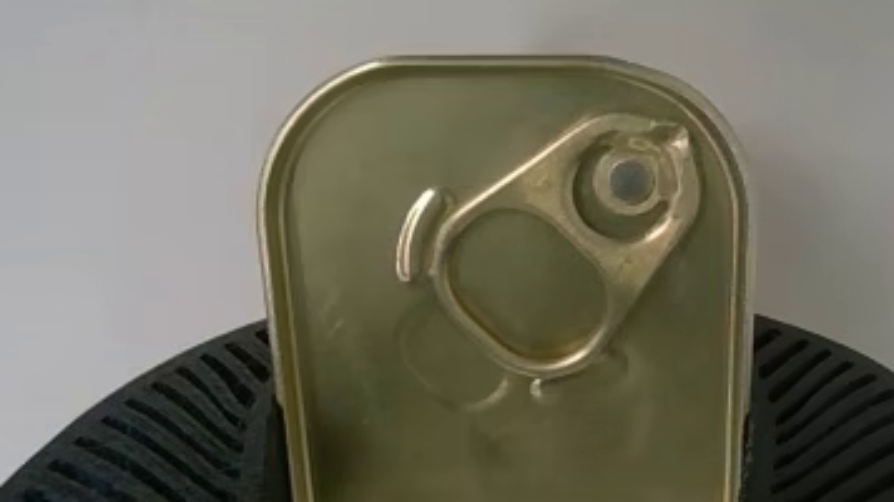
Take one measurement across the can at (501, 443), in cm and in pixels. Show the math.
Actual size ≈ 4.8 cm
Endpoints: (290, 443), (739, 443)
Apparent size = 739 − 290 = 449 px
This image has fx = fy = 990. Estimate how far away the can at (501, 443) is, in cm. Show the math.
Depth = focal length × actual size / apparent size = 990 × 4.8 / 449 = 10.6 cm
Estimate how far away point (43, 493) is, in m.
0.09
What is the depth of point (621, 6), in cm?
18.6
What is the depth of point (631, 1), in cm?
18.6
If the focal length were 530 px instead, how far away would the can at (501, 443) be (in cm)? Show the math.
Depth = focal length × actual size / apparent size = 530 × 4.8 / 449 = 5.7 cm
